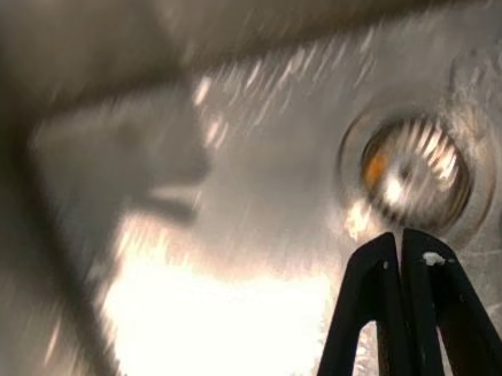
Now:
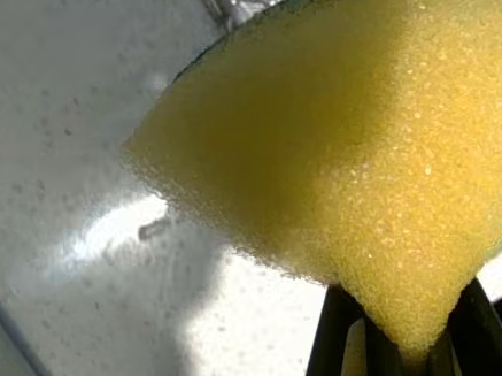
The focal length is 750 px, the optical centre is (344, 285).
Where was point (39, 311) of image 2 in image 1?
out of view
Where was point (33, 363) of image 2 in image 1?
out of view
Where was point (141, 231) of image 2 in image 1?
out of view
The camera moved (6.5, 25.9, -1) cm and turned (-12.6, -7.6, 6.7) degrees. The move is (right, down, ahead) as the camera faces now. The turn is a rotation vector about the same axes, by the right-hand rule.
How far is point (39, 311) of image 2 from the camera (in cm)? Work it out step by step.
Match in image 1: out of view, so can't triangulate
Depth ~ 34.7 cm
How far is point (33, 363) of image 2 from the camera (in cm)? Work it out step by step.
Match in image 1: out of view, so can't triangulate
Depth ~ 35.4 cm
